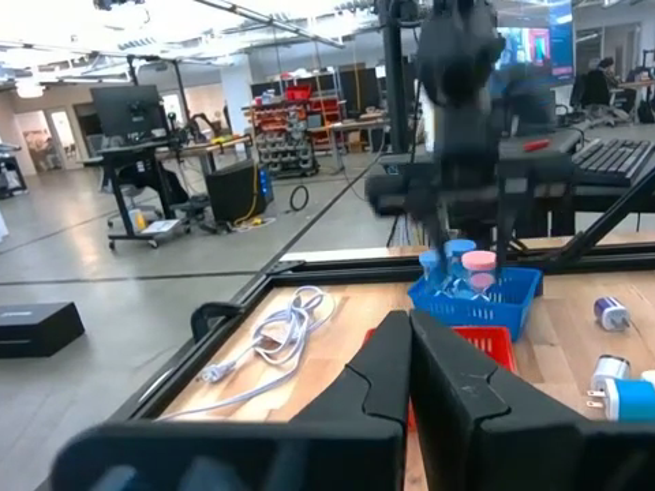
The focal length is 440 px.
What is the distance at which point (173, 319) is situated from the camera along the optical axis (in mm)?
2746

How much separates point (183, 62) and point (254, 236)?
2.42m

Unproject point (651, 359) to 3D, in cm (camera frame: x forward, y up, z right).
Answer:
(43.8, -12.2, 34.6)

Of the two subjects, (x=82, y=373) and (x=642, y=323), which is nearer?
(x=642, y=323)

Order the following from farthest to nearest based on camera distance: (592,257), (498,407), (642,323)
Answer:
(592,257) → (642,323) → (498,407)

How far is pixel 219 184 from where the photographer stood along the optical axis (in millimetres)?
4397

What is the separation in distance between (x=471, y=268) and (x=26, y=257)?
521.2 centimetres

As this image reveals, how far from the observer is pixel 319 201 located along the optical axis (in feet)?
16.26

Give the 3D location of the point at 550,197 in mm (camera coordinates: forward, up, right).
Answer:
(391, 45, 206)

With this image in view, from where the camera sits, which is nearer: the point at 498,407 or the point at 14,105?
the point at 498,407

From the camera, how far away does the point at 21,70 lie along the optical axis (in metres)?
5.35

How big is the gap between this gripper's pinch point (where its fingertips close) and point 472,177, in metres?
0.31

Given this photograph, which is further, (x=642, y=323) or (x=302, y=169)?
(x=302, y=169)

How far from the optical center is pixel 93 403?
6.787 feet

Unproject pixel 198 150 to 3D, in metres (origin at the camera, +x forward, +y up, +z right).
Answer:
(4.638, 0.965, -1.300)

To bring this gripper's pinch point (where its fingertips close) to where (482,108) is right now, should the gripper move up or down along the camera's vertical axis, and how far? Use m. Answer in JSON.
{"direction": "up", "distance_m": 0.140}

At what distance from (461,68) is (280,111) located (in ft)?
17.04

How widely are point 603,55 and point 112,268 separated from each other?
5018 millimetres

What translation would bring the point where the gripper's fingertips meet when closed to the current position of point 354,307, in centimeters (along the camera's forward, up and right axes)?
(56.8, -7.5, 2.2)

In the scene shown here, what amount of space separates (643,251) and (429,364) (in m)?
0.74

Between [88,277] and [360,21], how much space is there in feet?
12.61

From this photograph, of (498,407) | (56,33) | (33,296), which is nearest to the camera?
(498,407)

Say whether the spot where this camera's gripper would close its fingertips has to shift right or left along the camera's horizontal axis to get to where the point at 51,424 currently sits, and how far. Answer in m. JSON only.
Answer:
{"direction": "left", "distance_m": 1.192}

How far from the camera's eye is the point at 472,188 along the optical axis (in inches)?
15.71

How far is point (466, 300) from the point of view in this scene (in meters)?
0.52

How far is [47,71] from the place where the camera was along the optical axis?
5383mm

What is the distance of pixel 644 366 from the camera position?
42.9 cm
